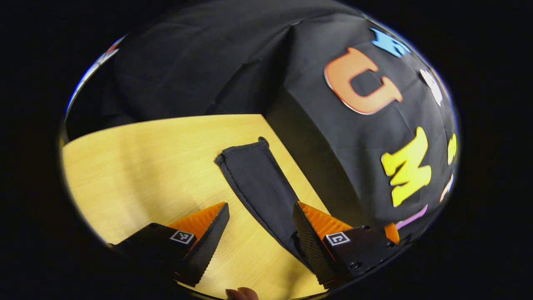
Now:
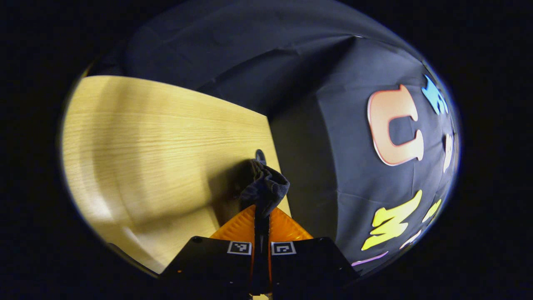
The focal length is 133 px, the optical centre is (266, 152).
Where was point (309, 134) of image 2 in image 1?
[294, 118]
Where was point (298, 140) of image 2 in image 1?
[288, 125]
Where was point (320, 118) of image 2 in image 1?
[295, 102]
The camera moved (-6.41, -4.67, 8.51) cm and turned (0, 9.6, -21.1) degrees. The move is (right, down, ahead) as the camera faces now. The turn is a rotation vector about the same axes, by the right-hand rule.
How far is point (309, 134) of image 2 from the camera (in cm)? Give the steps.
Same point in image 1: (294, 118)
Lens distortion: too large to triangulate
Depth ~ 39.4 cm
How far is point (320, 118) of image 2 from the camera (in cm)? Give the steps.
Same point in image 1: (295, 102)
Lens distortion: too large to triangulate
Depth ~ 36.0 cm
